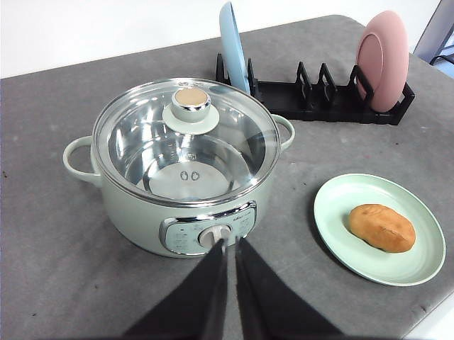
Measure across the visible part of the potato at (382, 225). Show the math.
True size ≈ 6.2 cm
Opposite edges: (373, 246), (391, 209)
Size in the image = √((391 − 373)² + (246 − 209)²) = 41 px
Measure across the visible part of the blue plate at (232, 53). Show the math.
True size ≈ 3.3 cm
Opposite edges: (223, 51), (241, 47)
Size in the image = √((241 − 223)² + (51 − 47)²) = 18 px
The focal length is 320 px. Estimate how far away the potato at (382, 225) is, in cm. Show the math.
Depth = focal length × true size / size in the image = 320 × 6.2 / 41 = 48.4 cm
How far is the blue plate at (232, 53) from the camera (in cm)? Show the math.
Depth = focal length × true size / size in the image = 320 × 3.3 / 18 = 58.7 cm
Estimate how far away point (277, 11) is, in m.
0.98
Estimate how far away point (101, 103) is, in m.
0.67
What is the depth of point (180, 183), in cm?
50.3
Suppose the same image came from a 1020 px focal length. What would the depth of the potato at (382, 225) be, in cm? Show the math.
Depth = focal length × true size / size in the image = 1020 × 6.2 / 41 = 154.2 cm
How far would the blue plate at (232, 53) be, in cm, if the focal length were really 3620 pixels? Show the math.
Depth = focal length × true size / size in the image = 3620 × 3.3 / 18 = 663.7 cm
